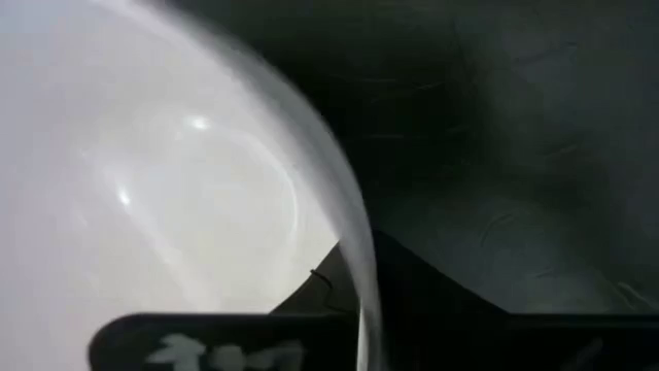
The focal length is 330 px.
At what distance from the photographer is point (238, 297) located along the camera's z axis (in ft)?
0.48

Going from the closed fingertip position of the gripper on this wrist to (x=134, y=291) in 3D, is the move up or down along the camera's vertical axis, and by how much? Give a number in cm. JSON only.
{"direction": "down", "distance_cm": 2.6}

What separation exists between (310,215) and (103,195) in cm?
9.3

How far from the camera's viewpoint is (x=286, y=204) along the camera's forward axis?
132mm

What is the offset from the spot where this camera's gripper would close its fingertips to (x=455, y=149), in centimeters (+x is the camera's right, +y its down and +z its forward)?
(3.6, -3.3, 1.4)

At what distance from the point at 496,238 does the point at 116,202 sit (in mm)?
161

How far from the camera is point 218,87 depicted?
125mm

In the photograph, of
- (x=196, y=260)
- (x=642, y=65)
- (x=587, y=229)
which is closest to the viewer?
(x=642, y=65)

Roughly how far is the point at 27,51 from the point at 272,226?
0.354ft

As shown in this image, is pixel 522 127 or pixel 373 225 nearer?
pixel 522 127

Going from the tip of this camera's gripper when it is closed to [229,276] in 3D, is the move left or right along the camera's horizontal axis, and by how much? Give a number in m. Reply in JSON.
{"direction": "left", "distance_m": 0.055}

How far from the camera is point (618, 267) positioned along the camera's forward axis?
0.12 m

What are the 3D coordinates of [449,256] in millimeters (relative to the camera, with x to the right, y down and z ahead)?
(50, 28, 138)

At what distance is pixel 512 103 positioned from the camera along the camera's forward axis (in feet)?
0.37

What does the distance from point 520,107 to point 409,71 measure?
0.04 metres

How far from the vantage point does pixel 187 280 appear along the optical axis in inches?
5.77

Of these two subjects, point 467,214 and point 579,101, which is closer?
point 579,101

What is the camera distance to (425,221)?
0.14 metres

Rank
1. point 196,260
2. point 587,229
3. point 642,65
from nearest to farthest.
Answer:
point 642,65, point 587,229, point 196,260

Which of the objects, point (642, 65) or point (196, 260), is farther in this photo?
point (196, 260)

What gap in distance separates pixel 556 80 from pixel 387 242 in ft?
0.26

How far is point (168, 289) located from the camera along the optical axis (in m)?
0.14

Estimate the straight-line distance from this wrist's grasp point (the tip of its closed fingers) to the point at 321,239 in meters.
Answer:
0.02

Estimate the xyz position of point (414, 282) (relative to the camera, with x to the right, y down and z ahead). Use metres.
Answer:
(0.018, 0.020, 0.069)

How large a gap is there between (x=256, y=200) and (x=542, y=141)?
0.11 metres

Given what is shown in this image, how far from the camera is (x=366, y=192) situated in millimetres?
136

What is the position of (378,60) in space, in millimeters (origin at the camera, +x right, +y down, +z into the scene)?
(17, -46, 118)
